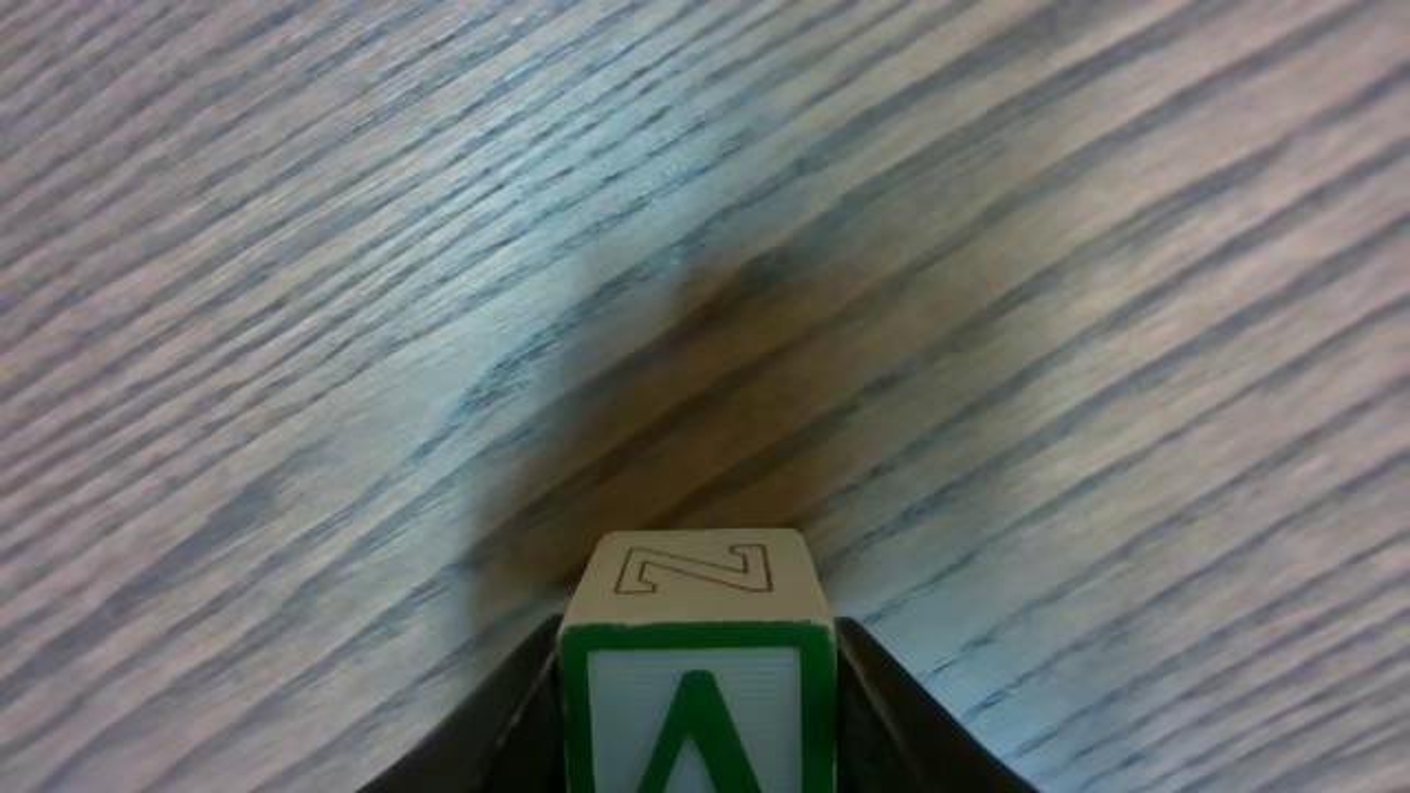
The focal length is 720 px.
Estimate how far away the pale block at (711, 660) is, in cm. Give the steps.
Physical span: about 2.9 cm
Edge pixels: (560, 660), (833, 660)
Span in pixels = 833 - 560 = 273 px
Depth = focal length * physical span / span in pixels = 720 * 2.9 / 273 = 7.6 cm
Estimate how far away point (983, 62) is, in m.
0.096
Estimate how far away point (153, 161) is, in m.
0.100
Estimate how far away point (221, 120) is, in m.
0.099
